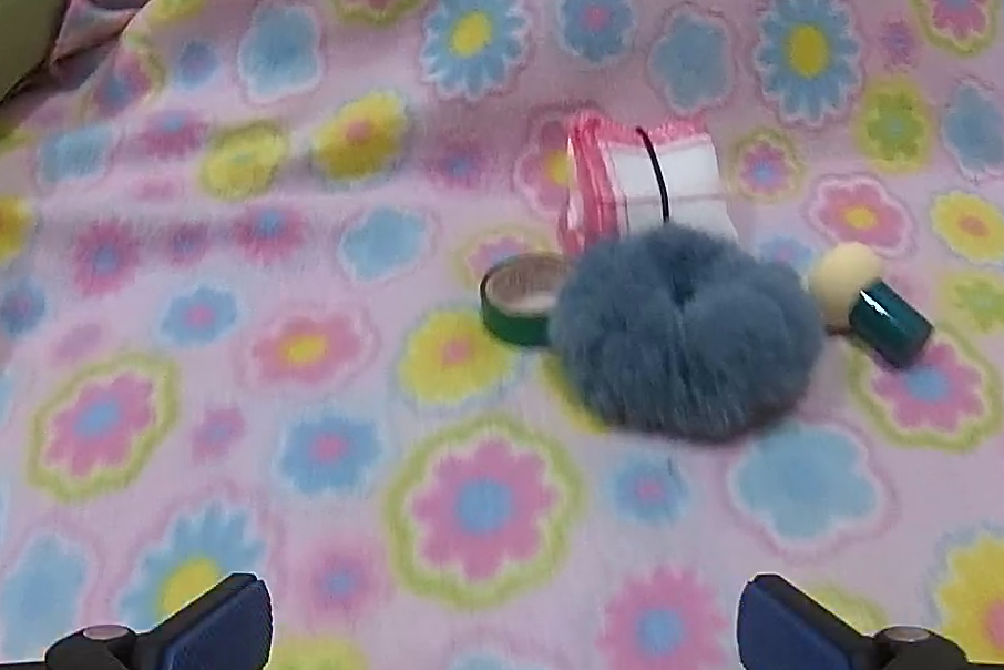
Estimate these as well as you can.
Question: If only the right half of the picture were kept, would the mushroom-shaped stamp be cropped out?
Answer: no

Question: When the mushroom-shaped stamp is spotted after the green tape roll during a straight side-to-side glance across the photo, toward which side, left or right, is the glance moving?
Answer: right

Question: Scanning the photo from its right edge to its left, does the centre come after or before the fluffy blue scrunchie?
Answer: after

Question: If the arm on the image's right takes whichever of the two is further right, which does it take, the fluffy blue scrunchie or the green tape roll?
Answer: the fluffy blue scrunchie

